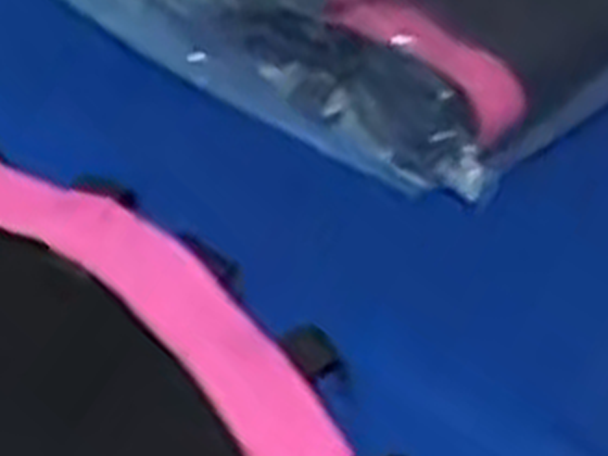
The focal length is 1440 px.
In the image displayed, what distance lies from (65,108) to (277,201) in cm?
14.2

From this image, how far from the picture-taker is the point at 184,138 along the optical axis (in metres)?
0.81

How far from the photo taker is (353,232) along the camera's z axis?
78.8 centimetres

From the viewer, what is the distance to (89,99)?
0.83 m

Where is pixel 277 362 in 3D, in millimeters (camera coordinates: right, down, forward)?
(-11, 57, 618)

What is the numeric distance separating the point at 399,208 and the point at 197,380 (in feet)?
0.60

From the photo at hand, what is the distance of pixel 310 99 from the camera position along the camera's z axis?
0.75 meters

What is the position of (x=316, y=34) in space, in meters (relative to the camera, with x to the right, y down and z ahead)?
(0.006, -0.101, 0.745)

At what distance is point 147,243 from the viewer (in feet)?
2.20

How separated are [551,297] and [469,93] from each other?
7.08 inches

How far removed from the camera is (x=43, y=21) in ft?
2.71

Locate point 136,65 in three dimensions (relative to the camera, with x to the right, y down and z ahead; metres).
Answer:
(-0.094, -0.091, 0.803)

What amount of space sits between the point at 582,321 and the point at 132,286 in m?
0.30

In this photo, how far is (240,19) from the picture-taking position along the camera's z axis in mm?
770

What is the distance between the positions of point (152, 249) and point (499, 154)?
18.2 centimetres

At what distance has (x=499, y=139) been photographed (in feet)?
2.35

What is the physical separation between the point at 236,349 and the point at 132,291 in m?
0.06

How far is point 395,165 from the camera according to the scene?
2.392 ft
